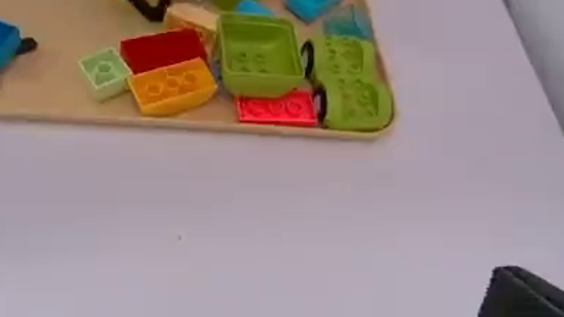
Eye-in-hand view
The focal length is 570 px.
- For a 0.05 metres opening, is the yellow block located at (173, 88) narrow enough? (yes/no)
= Yes.
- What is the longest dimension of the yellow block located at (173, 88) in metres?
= 0.063
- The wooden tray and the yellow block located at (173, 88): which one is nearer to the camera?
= yellow block
